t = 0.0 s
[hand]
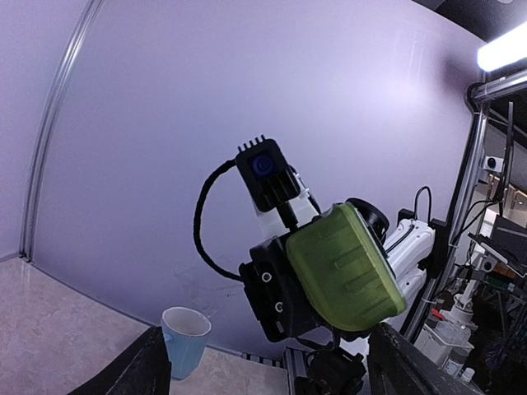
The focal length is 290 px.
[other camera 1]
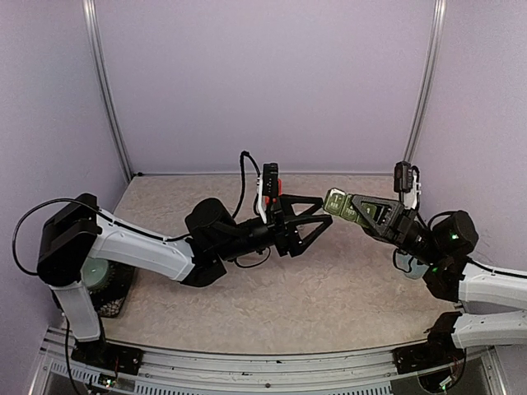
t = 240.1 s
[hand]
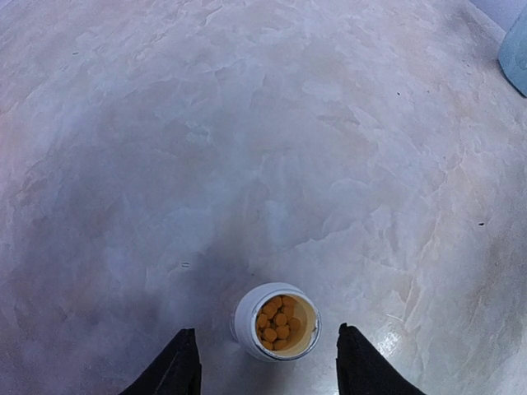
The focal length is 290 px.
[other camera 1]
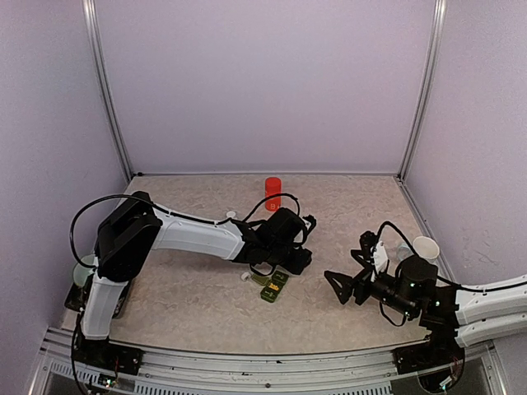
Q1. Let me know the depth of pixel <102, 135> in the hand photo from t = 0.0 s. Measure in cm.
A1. 59.4

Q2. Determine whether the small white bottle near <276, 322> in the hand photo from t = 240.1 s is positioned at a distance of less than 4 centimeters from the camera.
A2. No

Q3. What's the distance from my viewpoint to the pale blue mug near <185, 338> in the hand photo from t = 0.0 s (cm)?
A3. 39.3

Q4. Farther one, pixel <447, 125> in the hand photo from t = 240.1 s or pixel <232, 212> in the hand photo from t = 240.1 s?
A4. pixel <447, 125> in the hand photo from t = 240.1 s

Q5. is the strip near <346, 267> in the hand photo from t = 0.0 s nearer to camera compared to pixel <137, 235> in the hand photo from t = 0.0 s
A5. Yes

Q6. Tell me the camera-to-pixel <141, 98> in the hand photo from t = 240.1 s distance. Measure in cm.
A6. 15.7

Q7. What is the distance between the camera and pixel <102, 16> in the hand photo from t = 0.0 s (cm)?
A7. 56.6

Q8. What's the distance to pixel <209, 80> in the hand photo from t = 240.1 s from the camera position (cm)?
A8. 16.5

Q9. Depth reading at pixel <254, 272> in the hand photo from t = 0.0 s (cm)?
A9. 19.9

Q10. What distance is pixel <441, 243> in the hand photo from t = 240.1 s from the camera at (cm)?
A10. 14.4

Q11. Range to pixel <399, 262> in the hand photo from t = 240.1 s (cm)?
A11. 13.9

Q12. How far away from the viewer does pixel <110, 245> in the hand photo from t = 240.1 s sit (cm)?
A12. 13.0

